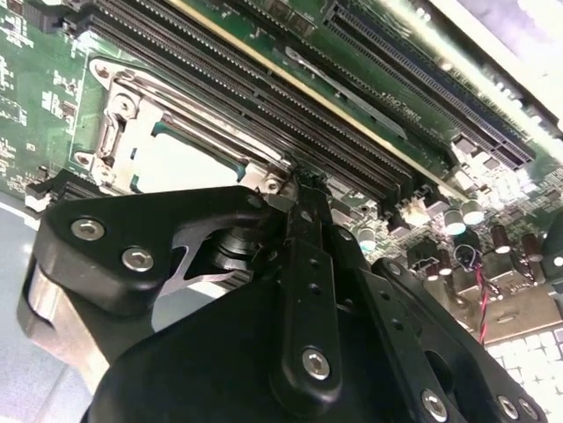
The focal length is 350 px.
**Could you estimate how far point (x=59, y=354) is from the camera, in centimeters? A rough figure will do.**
From the viewpoint of this photo, point (x=59, y=354) is 8 cm away.

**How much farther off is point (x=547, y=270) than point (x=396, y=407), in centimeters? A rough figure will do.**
Along the optical axis, point (x=547, y=270) lies beyond point (x=396, y=407) by 10 cm.

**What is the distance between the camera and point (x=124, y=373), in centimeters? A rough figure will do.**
Point (x=124, y=373) is at a depth of 5 cm.

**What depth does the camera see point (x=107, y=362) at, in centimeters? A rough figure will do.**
Seen from the camera, point (x=107, y=362) lies at a depth of 6 cm.

